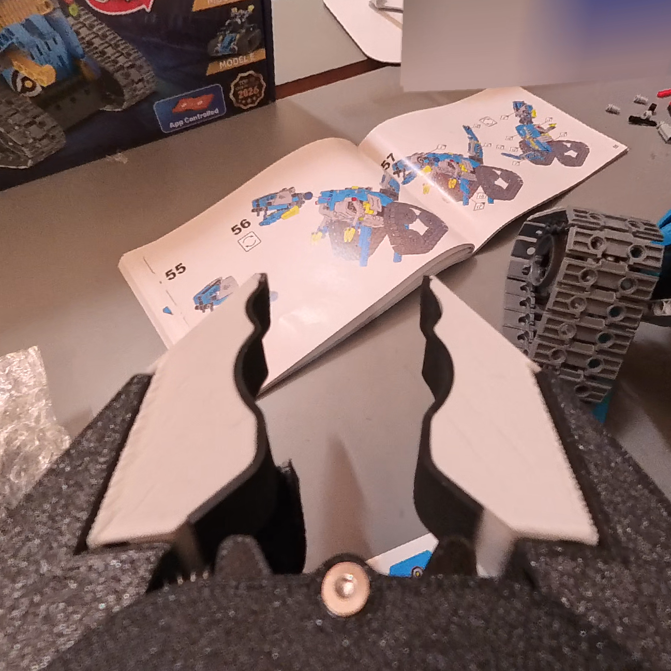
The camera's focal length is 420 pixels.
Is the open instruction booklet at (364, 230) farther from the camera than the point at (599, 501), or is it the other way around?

The open instruction booklet at (364, 230)

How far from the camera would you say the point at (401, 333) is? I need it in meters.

0.239 meters

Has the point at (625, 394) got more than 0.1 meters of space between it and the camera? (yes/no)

Yes

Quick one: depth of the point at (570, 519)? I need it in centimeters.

6.3 centimeters

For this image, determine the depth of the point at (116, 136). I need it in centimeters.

30.4 centimeters

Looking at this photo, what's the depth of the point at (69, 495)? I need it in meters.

0.069 meters

